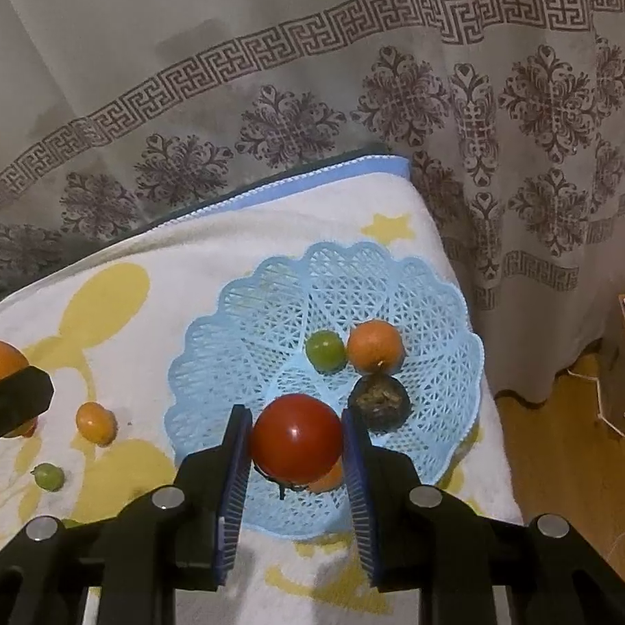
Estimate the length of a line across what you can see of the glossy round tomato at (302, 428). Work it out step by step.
True size ≈ 2.6 cm
Edge pixels: (277, 481), (317, 400)
Apparent size = √((317 - 277)² + (481 - 400)²) = 90 px
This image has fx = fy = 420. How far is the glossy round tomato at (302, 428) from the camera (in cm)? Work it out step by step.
Depth = focal length · true size / apparent size = 420 · 2.6 / 90 = 12.1 cm
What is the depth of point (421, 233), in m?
0.369
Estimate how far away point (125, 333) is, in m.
0.441
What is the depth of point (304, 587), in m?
0.224
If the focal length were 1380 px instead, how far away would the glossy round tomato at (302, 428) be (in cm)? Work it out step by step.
Depth = focal length · true size / apparent size = 1380 · 2.6 / 90 = 39.9 cm
